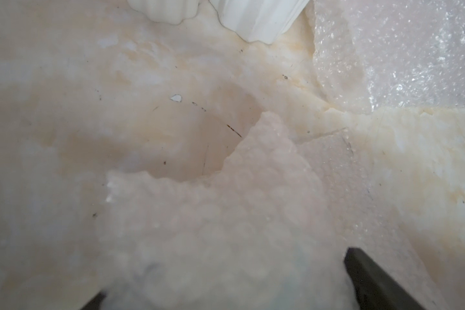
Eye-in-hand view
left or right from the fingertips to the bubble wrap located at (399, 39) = right
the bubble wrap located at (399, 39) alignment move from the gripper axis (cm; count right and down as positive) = (12.4, -7.5)
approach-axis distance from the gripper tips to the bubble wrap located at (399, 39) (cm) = 13.4
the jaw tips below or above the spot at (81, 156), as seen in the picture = below
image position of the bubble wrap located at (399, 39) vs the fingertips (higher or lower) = higher
